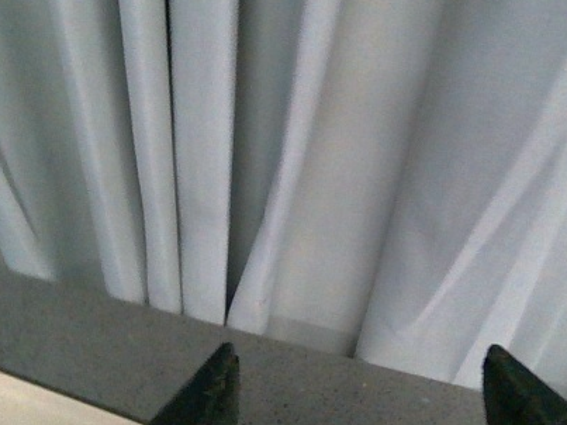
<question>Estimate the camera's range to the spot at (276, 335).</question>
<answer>It's 45.5 cm away.</answer>
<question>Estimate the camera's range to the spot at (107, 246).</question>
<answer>It's 42.9 cm away.</answer>
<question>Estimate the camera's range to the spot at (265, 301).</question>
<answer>It's 42.8 cm away.</answer>
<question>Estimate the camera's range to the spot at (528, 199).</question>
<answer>It's 30.1 cm away.</answer>
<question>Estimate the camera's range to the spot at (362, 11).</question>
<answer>It's 29.0 cm away.</answer>
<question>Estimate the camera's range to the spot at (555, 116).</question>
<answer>It's 26.7 cm away.</answer>
